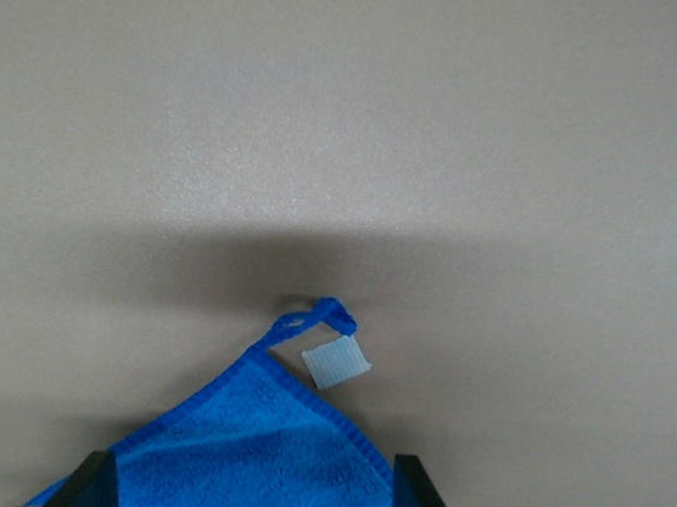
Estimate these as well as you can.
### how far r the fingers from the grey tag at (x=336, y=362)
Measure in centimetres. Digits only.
4.9

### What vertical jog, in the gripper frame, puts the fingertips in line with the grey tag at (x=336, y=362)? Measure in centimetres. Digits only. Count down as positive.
-3.0

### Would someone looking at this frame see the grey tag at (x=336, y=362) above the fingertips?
yes

